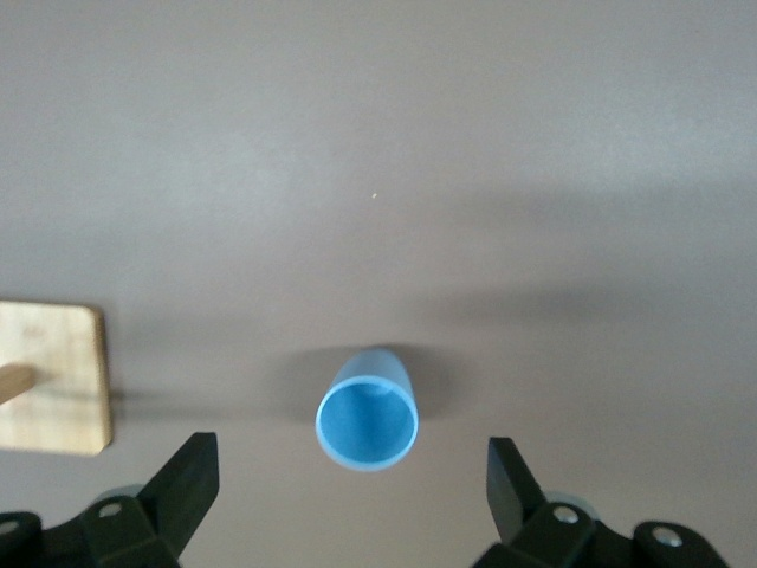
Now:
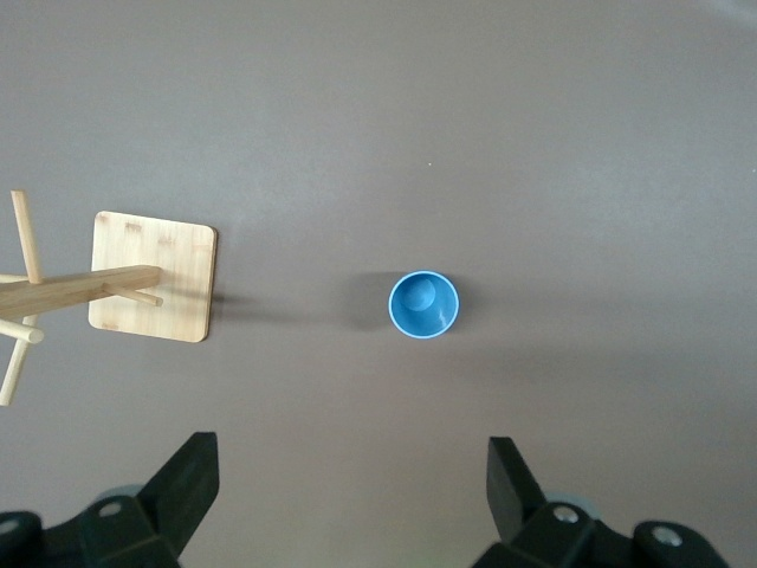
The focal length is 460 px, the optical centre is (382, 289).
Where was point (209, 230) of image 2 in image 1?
[87, 312]
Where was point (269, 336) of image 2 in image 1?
hidden
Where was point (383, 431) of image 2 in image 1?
[353, 542]
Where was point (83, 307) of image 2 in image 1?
out of view
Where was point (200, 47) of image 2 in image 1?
[26, 54]
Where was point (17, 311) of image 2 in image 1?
out of view
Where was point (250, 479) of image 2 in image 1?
out of view
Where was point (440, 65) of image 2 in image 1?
[377, 43]
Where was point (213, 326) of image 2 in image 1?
[117, 430]
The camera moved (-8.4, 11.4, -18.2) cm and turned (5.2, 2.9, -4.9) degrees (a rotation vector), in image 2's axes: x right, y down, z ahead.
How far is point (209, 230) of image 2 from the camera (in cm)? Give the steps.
In image 1: (87, 312)
Lens distortion: small
Corrected for the turn = (87, 312) rotated by (-5.2, -2.9, 4.9) degrees = (48, 328)
Parallax in x = 48 − 209 = -161 px
Pixels from centre = 48 − 382 = -334 px
Depth = (focal length × move right − pixels from centre × move ahead) ÷ parallax = (460 × (-8.4) − (-334) × (-18.2)) ÷ (-161) = (-3864 − 6078.8) ÷ (-161) = -9942.8 ÷ (-161) = 61.8 cm
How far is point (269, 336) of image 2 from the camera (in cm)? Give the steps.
In image 1: hidden, so can't triangulate
Depth by eye ≈ 63.7 cm
